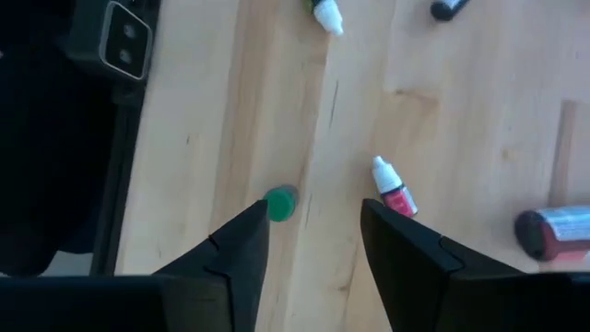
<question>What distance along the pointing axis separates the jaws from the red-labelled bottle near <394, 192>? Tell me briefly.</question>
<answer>8.9 centimetres more.</answer>
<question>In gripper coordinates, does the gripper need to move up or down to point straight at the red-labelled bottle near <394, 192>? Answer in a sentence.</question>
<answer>The gripper should go down.</answer>
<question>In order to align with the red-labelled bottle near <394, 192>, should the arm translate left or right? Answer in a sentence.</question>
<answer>It's right for the red-labelled bottle near <394, 192>.</answer>
